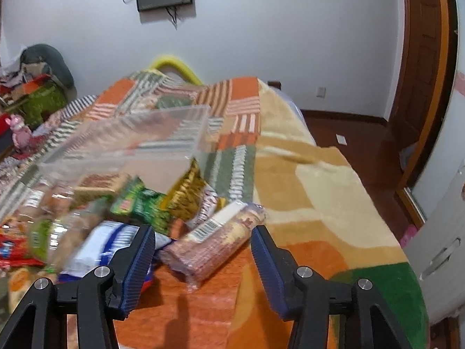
1. Looking at the picture, what's the actual width of the biscuit roll in millimetres? Return JSON.
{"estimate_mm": 42}
2. Please tell me the depth of the biscuit roll as seen from the camera. Report lengths in millimetres. Return JSON.
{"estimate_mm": 187}
